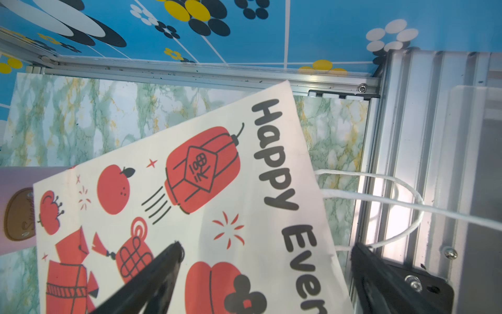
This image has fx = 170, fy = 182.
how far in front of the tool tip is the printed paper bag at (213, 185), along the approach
roughly 3.3 cm
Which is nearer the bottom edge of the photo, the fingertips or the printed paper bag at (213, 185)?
the fingertips
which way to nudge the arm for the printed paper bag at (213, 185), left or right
left
